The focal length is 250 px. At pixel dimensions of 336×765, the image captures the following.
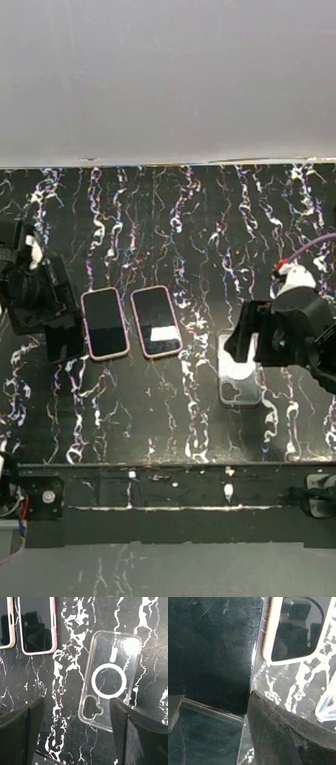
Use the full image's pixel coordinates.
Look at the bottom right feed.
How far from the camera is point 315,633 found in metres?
0.31

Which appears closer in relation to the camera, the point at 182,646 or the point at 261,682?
the point at 182,646

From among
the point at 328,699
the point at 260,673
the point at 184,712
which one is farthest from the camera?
the point at 328,699

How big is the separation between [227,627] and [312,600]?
18.5 cm

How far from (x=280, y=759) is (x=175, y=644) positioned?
0.07 metres

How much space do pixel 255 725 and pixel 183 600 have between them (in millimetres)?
73

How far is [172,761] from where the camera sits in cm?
15.2

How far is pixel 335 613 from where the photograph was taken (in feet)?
1.08

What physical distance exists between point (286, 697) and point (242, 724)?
0.735ft

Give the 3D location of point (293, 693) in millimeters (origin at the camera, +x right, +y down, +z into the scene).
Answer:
(56, 16, 374)

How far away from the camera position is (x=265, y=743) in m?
0.12

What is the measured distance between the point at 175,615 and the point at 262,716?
0.06 m

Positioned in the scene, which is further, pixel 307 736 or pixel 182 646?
pixel 182 646

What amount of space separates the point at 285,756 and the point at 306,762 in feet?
0.05

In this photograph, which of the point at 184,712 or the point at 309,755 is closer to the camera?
the point at 309,755

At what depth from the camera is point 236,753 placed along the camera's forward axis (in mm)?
161

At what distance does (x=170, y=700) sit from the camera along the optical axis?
0.439 feet

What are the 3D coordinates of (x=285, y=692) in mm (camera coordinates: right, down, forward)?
(44, 15, 365)

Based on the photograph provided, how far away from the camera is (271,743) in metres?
0.11

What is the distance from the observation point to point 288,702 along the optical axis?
381 millimetres

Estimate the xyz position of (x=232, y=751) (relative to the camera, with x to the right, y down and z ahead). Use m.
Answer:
(-0.013, 0.044, 0.160)

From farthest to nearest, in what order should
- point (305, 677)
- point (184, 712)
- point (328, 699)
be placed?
point (328, 699)
point (305, 677)
point (184, 712)

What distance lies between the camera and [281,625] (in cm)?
28.0
